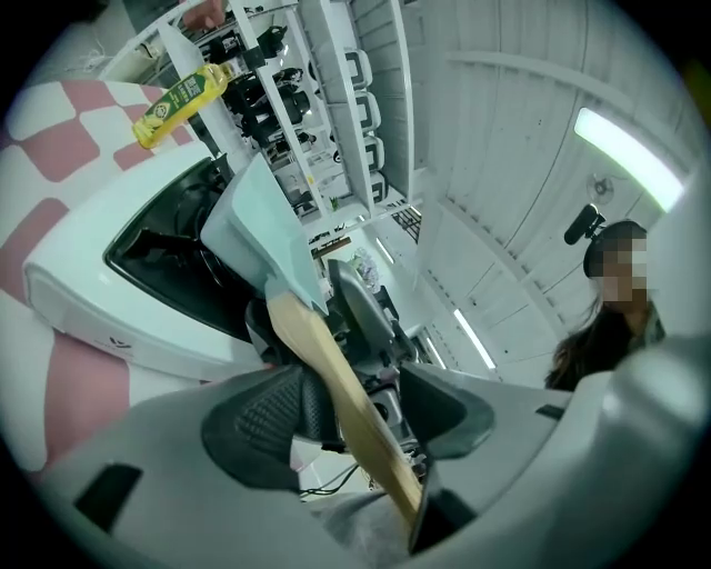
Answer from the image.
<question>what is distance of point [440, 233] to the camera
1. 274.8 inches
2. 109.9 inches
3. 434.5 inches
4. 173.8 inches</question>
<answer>2.</answer>
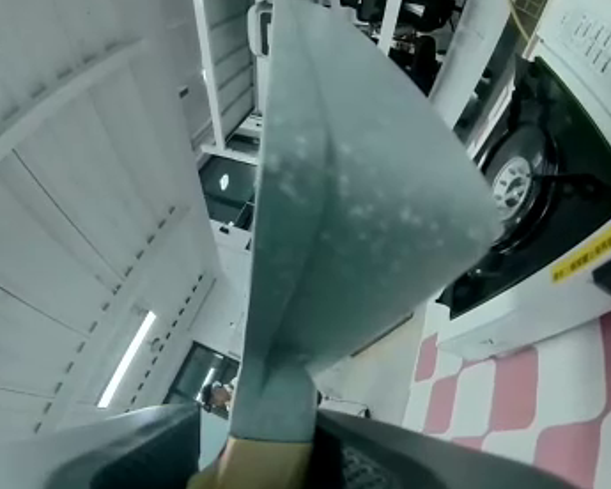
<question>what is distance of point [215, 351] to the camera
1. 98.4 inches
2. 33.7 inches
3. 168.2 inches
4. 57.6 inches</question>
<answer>3.</answer>
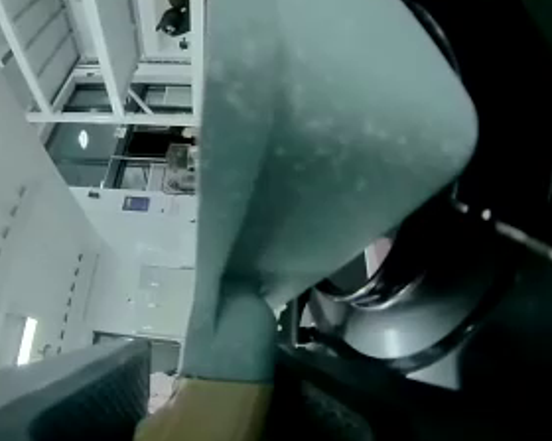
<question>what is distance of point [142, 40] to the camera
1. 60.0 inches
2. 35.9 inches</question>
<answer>1.</answer>
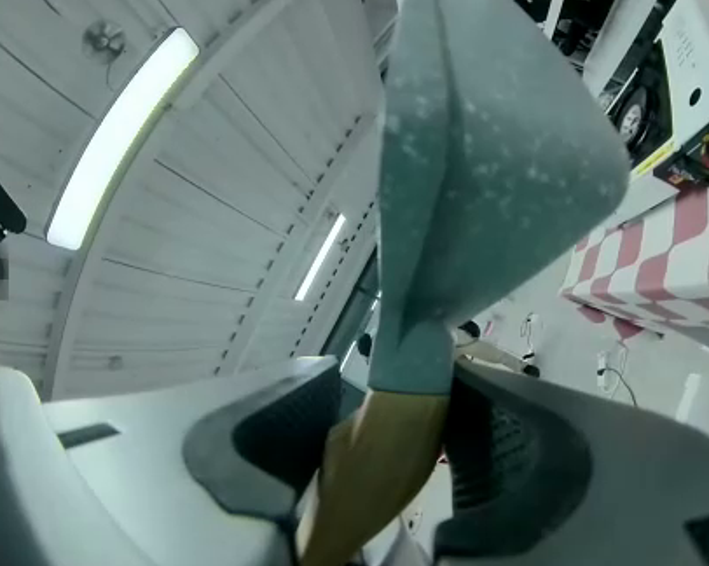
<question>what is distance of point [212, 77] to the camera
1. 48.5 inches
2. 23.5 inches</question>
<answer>1.</answer>
